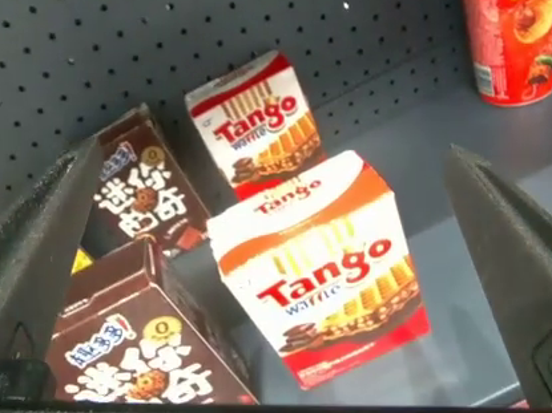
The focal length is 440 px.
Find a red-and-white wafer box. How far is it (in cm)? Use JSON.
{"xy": [250, 110], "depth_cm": 38.2}
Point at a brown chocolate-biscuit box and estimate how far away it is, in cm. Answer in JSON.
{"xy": [149, 205], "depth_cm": 41.1}
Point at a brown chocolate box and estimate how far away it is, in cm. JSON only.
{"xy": [137, 351], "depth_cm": 24.4}
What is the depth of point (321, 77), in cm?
44.0
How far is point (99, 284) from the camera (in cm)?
23.5
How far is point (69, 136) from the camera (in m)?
0.41
